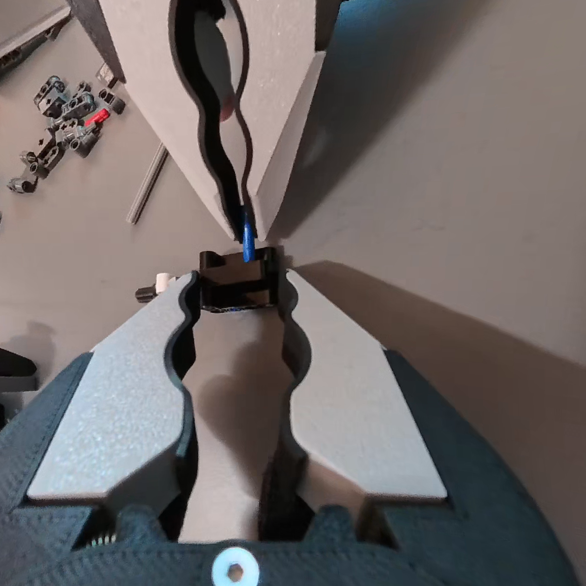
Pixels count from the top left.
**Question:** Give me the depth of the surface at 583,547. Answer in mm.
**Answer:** The surface at 583,547 sits about 113 mm away.

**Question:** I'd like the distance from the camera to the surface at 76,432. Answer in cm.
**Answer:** The surface at 76,432 sits about 7 cm away.

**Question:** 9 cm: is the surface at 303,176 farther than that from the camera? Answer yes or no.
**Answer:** Yes.

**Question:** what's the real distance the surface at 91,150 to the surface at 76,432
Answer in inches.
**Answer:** Just about 8 in.

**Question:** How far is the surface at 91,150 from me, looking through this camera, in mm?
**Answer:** About 210 mm.

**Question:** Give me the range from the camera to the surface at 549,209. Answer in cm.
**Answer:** It's 14 cm away.

